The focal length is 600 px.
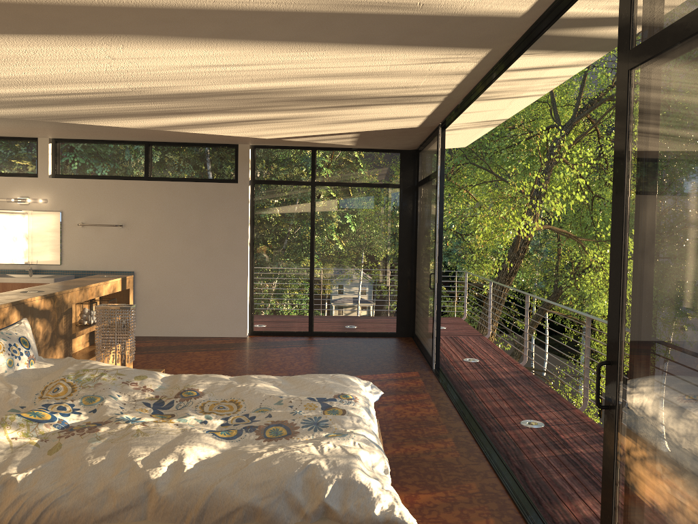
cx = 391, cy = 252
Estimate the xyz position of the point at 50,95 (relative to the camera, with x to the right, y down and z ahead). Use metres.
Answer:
(-1.79, -0.82, 3.16)

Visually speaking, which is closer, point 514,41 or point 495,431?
point 514,41

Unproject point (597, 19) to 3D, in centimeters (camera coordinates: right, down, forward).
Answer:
(107, -121, 312)

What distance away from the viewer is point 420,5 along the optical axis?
2539 millimetres

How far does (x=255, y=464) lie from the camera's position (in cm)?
211

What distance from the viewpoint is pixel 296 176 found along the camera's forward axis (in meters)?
7.86

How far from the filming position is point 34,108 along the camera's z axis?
3359 mm

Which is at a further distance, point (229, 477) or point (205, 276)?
point (205, 276)

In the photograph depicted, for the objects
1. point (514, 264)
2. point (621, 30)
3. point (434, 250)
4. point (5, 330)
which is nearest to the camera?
point (621, 30)

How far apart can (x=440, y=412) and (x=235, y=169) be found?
4.49 m

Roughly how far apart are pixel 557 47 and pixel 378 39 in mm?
1253

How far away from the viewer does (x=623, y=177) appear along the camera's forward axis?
2022 mm

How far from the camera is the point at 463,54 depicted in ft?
11.3

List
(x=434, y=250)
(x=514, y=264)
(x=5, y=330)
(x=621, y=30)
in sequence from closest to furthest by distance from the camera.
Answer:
(x=621, y=30), (x=5, y=330), (x=434, y=250), (x=514, y=264)

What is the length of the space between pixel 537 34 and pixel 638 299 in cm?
183

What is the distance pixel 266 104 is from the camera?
404cm

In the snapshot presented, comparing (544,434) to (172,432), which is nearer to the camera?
(172,432)

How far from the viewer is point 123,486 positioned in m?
2.01

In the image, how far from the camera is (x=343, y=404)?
288 cm

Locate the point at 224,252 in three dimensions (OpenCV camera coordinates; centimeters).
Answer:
(-214, 0, 773)

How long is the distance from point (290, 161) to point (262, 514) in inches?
247

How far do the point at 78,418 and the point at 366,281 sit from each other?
18.2 ft

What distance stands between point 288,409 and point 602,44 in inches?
111
